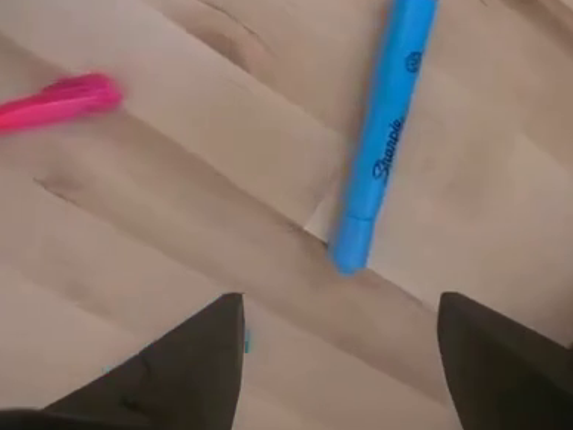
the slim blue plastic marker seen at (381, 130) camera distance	7.9in
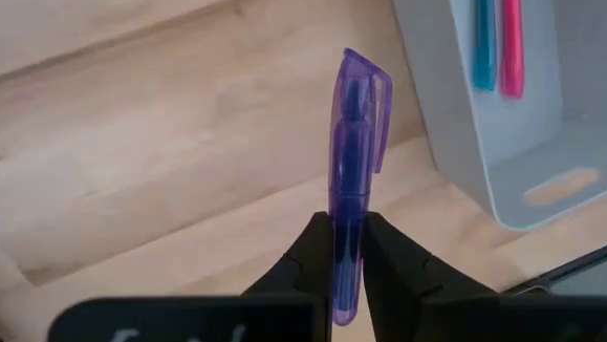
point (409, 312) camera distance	2.4in
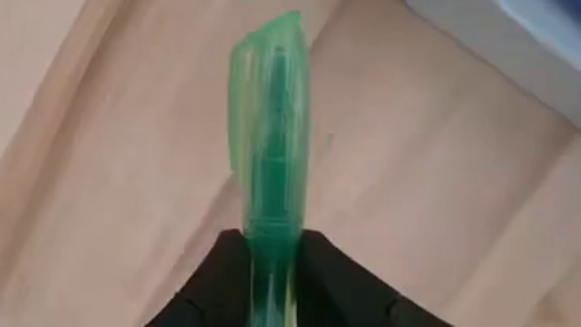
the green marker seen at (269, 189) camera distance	3.6in
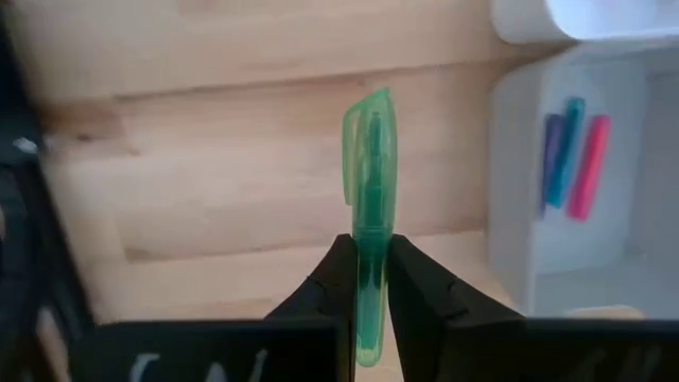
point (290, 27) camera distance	9.6in
